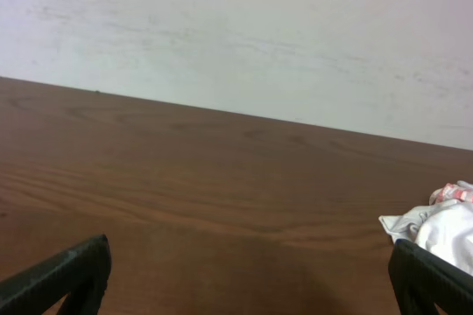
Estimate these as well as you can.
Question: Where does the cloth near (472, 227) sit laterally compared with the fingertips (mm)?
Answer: 239 mm right

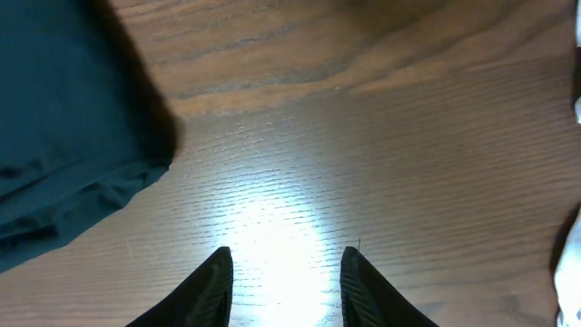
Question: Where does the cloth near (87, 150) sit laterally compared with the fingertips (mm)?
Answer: 135 mm left

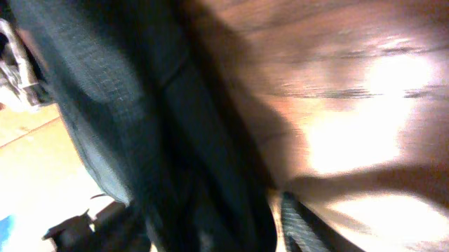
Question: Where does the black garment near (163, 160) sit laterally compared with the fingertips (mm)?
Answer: 19 mm left

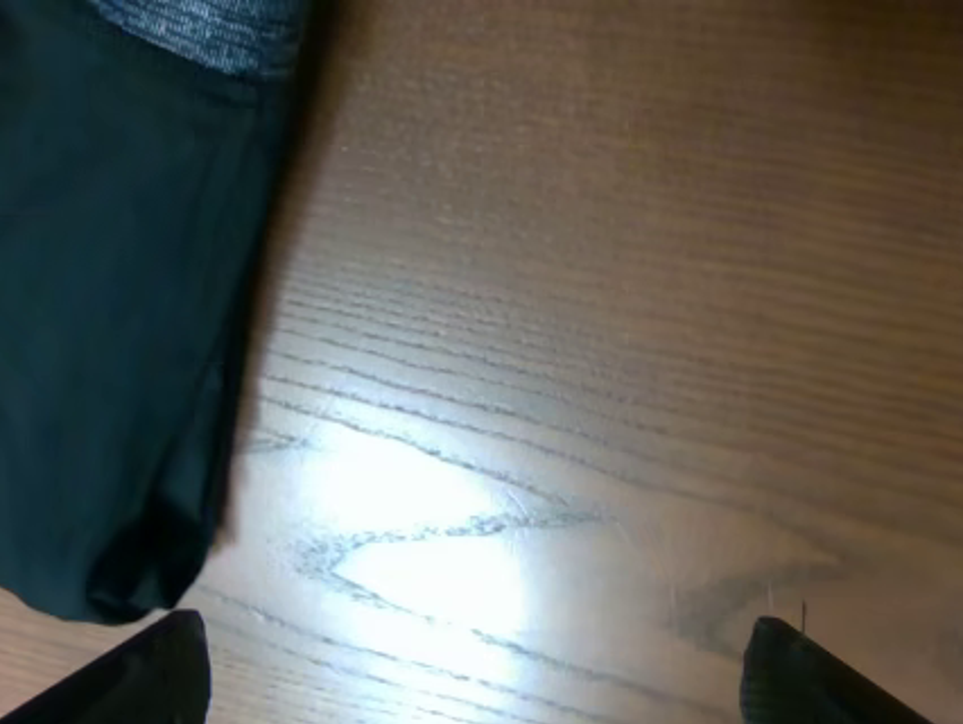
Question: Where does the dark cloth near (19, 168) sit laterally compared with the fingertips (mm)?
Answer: 156 mm left

